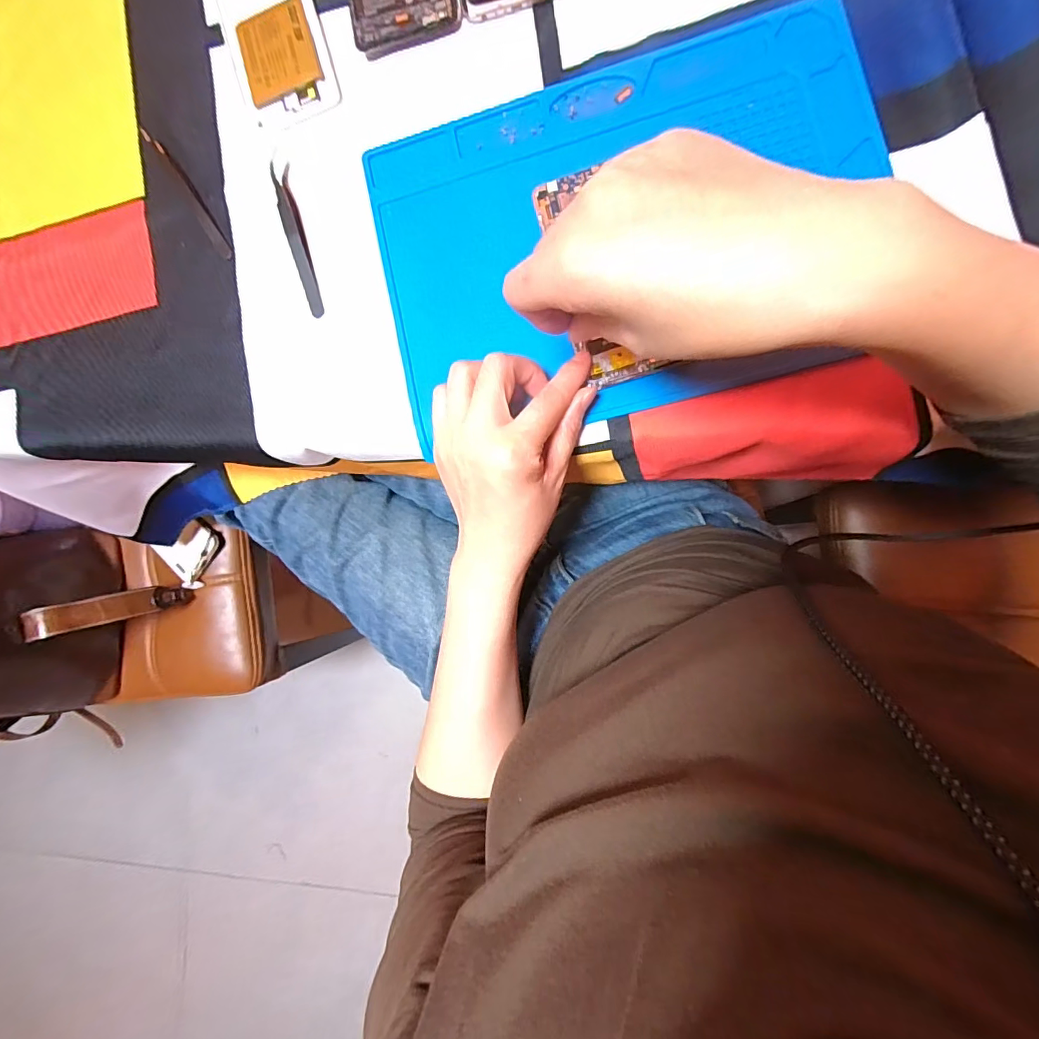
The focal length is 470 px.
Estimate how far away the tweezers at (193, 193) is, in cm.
35.1
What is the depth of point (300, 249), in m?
0.328
